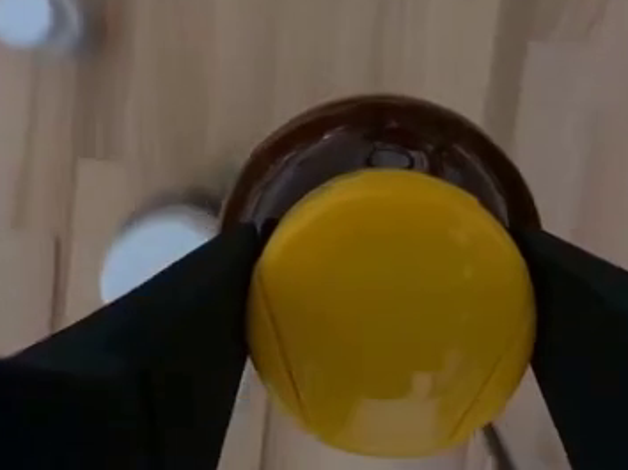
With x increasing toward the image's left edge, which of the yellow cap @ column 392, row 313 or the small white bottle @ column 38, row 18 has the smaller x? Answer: the yellow cap
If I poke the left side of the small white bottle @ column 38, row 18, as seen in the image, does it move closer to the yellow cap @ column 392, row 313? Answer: yes
